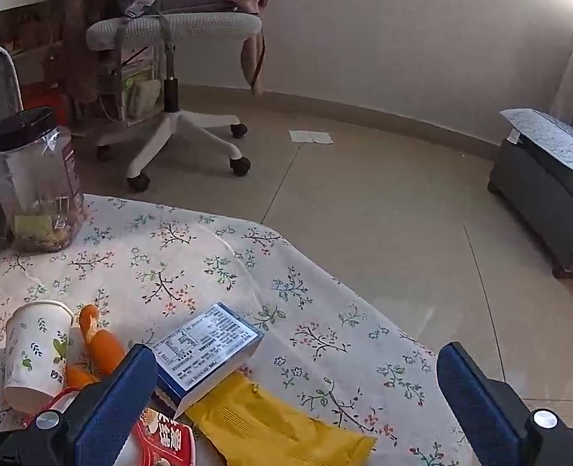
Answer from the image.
the small box @ column 209, row 351 distance to camera (cm) = 25.8
depth to the paper cup @ column 36, row 354 (cm) = 20.0
the surface at column 480, row 235 vs the yellow packet @ column 294, row 452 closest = yellow packet @ column 294, row 452
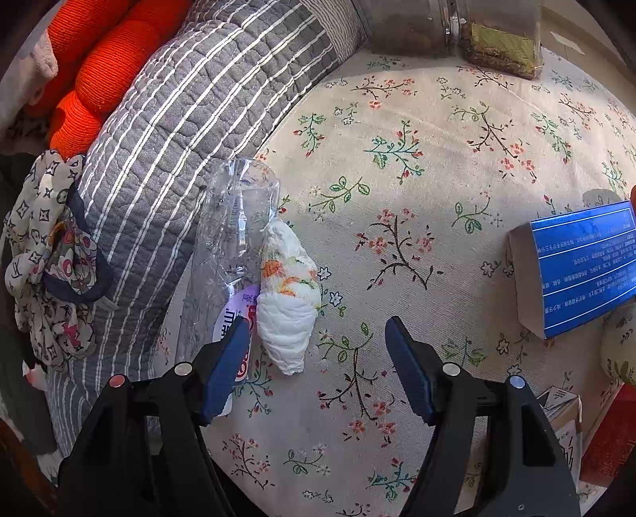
the grey striped cushion @ column 191, row 100 distance to camera (cm) = 14.2
depth to the surface at column 191, row 139 (cm) = 16.2
the surface at column 423, row 101 vs the surface at column 181, row 73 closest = surface at column 181, row 73
